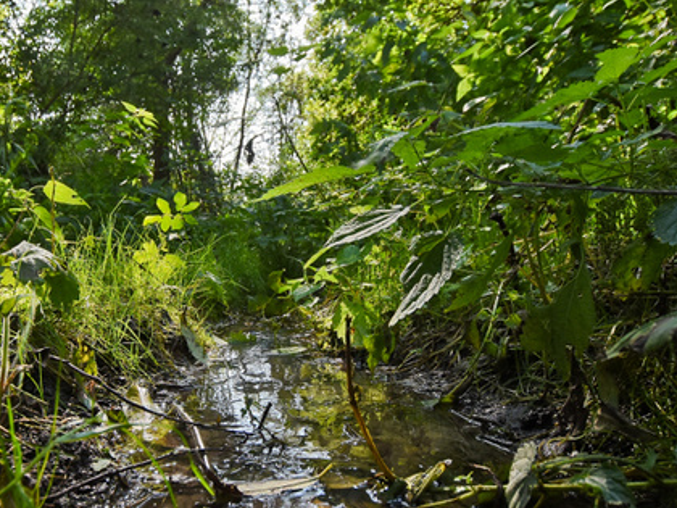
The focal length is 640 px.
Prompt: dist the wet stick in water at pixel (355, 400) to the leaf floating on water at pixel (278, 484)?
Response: 0.089m

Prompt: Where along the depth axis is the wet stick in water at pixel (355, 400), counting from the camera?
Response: 0.509m

